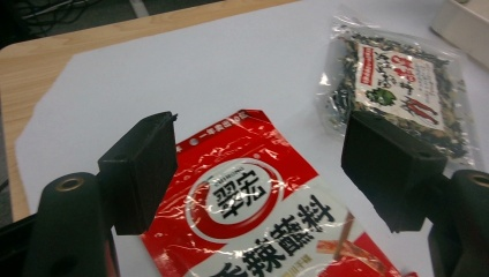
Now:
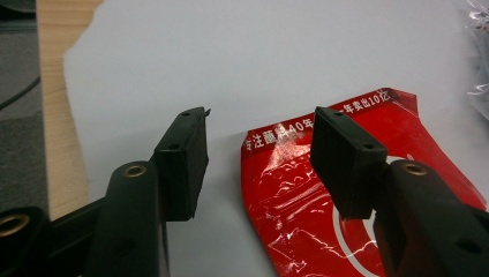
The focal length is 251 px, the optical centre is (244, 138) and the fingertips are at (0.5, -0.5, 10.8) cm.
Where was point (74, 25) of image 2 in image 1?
[26, 118]
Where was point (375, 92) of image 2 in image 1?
[236, 114]
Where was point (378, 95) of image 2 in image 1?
[238, 115]
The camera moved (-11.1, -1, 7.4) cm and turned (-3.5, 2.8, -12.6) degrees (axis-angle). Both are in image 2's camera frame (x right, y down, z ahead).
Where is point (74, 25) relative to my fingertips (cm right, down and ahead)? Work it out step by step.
Match in image 1: (26, 118)
Lens distortion: small
With the camera's turn undone = (26, 118) rotated by (3.5, -2.8, 12.6) degrees = (13, 50)
Parallax in x = 13 - 74 = -61 px
Pixels from centre = 13 - 244 = -231 px
Depth = (focal length * move right - pixels from centre * move ahead) / parallax = (251 * (-11.1) - (-231) * 7.4) / (-61) = (-2786.1 - (-1709.4)) / (-61) = -1076.7 / (-61) = 17.7 cm
Right of the camera = (x - centre x) * depth / focal length = (74 - 244) * 17.7 / 251 = -12.0 cm
Down from the camera = (y - centre y) * depth / focal length = (25 - 138) * 17.7 / 251 = -8.0 cm
From the fingertips = (right, down, depth) - fingertips = (-12.0, -8.0, 17.7) - (0.5, -0.5, 10.8) = (-12.5, -7.5, 6.9) cm
Would closing now pinch that exact spot? no
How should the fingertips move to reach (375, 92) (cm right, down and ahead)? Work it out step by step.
Match in image 1: (236, 114)
Lens distortion: small
With the camera's turn undone = (236, 114) rotated by (3.5, -2.8, 12.6) degrees = (231, 96)
Parallax in x = 231 - 375 = -144 px
Pixels from centre = 231 - 244 = -13 px
Depth = (focal length * move right - pixels from centre * move ahead) / parallax = (251 * (-11.1) - (-13) * 7.4) / (-144) = (-2786.1 - (-96.2)) / (-144) = -2689.9 / (-144) = 18.7 cm
Right of the camera = (x - centre x) * depth / focal length = (375 - 244) * 18.7 / 251 = 9.8 cm
Down from the camera = (y - centre y) * depth / focal length = (92 - 138) * 18.7 / 251 = -3.4 cm
From the fingertips = (right, down, depth) - fingertips = (9.8, -3.4, 18.7) - (0.5, -0.5, 10.8) = (9.3, -2.9, 7.9) cm
Would closing now pinch that exact spot? no
